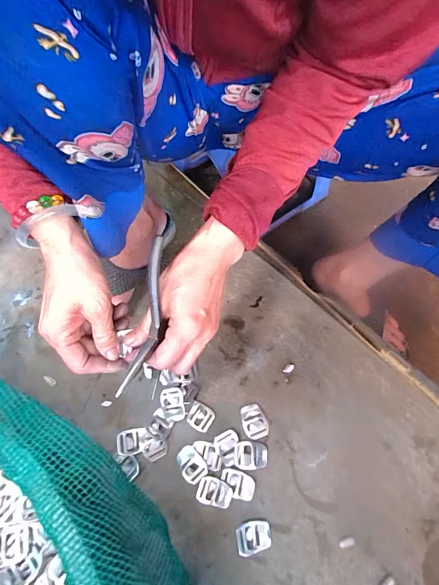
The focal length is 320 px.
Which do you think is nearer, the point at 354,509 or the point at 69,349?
the point at 69,349

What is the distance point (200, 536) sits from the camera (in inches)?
13.98

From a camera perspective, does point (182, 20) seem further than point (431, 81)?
No

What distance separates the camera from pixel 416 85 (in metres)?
0.307

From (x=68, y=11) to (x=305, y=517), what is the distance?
0.475 metres

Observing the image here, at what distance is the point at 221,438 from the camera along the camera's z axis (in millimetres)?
385

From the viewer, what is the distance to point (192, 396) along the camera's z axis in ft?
1.336

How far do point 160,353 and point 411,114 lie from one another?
13.10 inches

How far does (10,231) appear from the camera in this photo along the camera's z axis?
20.97 inches

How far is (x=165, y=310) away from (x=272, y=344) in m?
0.203

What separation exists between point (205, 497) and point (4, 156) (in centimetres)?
39.3

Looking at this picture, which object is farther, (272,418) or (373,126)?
(272,418)

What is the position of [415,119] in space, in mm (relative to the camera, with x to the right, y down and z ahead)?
(193, -170, 316)

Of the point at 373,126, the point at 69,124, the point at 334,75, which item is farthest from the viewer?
the point at 373,126

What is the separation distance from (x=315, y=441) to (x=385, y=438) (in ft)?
0.282

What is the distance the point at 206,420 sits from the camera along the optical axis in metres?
0.399

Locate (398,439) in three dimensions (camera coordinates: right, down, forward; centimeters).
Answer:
(21.8, 17.9, 39.2)

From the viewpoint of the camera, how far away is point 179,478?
1.256ft

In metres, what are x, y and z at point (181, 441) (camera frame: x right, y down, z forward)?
(-0.047, 0.183, 0.394)

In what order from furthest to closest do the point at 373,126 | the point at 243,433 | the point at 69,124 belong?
the point at 243,433 → the point at 373,126 → the point at 69,124

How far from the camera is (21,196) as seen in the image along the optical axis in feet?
0.858

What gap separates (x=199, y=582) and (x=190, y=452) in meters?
0.125

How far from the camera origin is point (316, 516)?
0.362m
